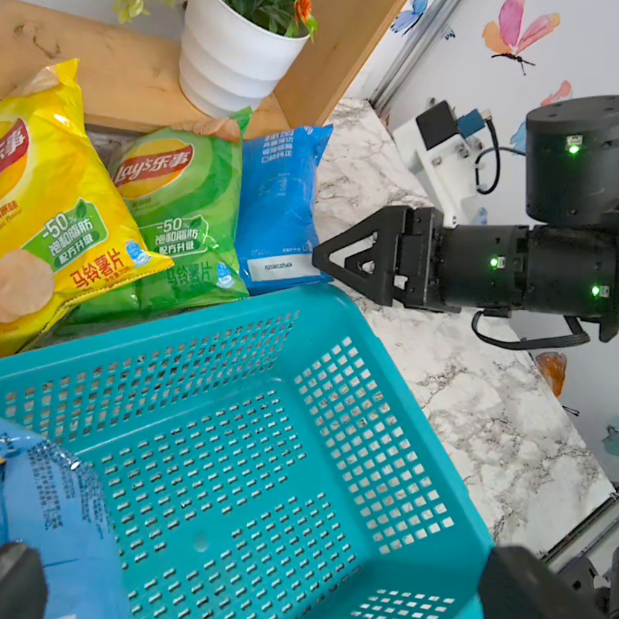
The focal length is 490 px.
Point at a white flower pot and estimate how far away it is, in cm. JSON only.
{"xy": [237, 60], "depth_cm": 47.7}
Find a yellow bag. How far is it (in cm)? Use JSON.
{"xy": [38, 221], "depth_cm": 34.5}
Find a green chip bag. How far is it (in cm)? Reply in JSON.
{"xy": [178, 169], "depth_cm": 42.7}
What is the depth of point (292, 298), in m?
0.41
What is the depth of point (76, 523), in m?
0.19
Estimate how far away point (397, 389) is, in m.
0.42
